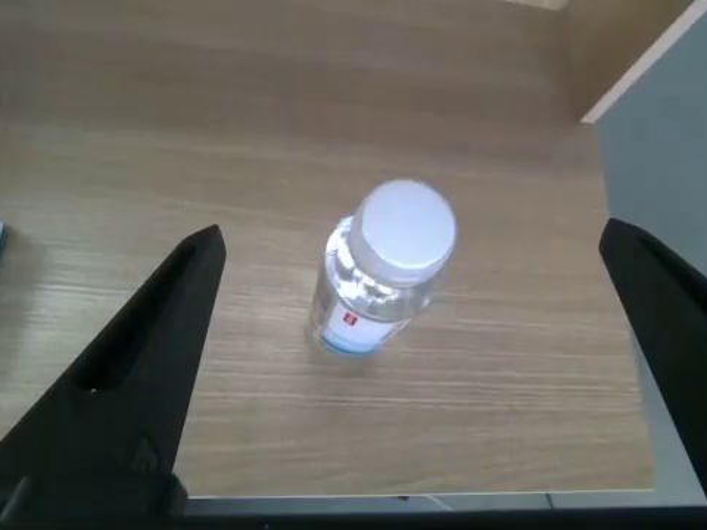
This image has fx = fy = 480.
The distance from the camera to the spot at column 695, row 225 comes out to 140.2 cm.
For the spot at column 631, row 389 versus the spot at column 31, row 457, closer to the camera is the spot at column 31, row 457.
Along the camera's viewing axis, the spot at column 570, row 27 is 47.3 cm out.
